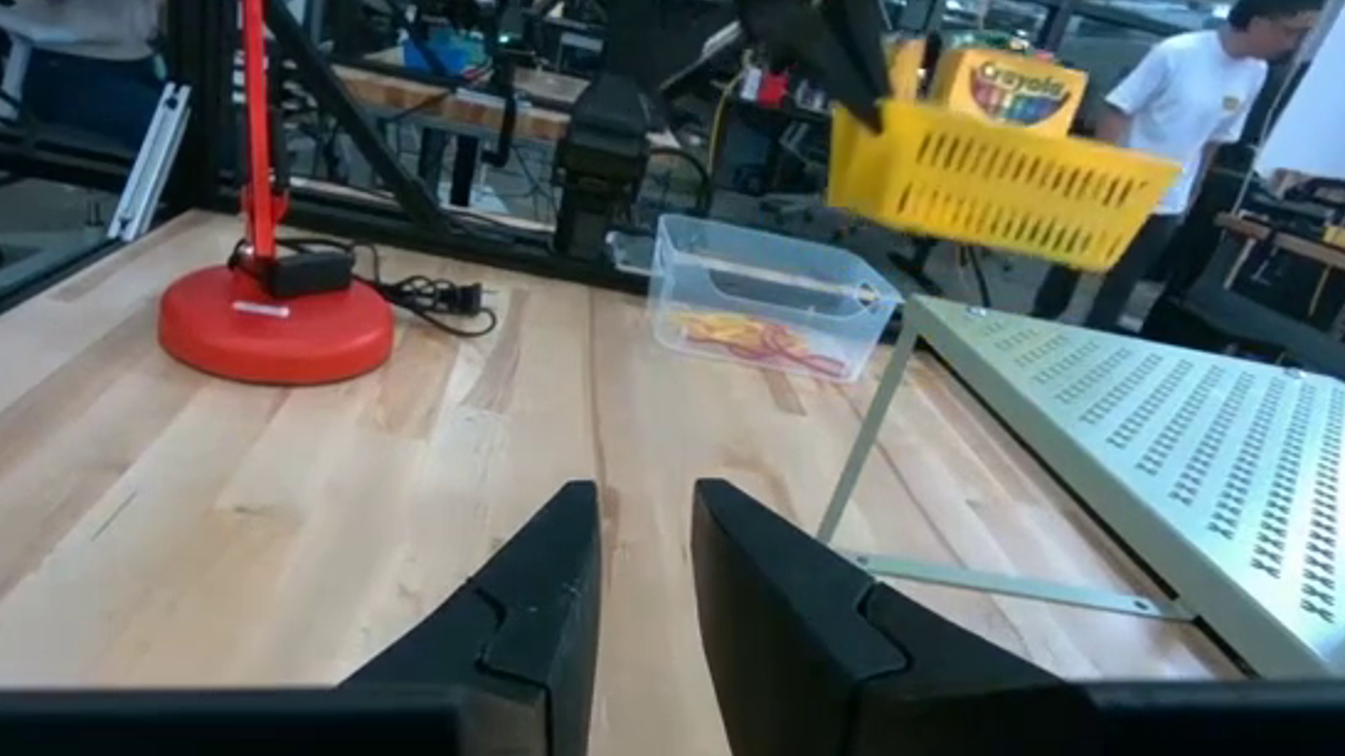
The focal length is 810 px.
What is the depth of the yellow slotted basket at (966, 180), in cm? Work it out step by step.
True size ≈ 15.8 cm
Edges: (830, 148), (1145, 219)
Size in pixels = √((1145 - 830)² + (219 - 148)²) = 323 px
Depth = focal length × true size / size in pixels = 810 × 15.8 / 323 = 39.6 cm
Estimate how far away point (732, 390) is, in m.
0.619
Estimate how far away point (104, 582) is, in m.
0.319
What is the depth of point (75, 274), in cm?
55.7
